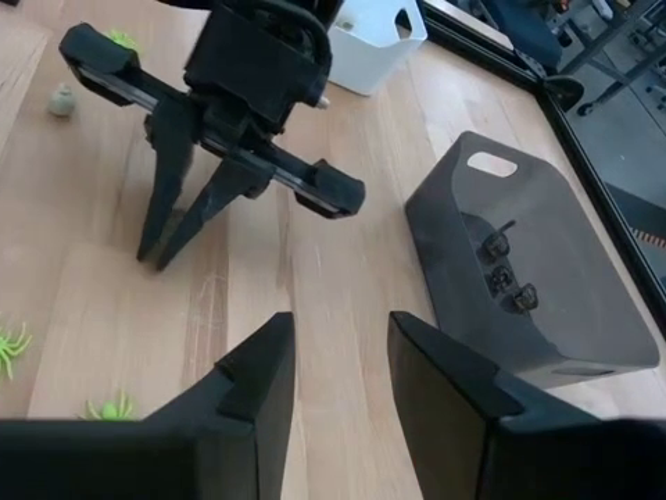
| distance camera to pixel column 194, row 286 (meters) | 0.269 |
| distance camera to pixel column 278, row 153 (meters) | 0.272 |
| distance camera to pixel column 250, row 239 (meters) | 0.310 |
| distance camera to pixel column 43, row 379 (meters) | 0.201 |
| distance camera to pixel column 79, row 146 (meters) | 0.276 |
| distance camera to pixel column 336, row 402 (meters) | 0.281 |
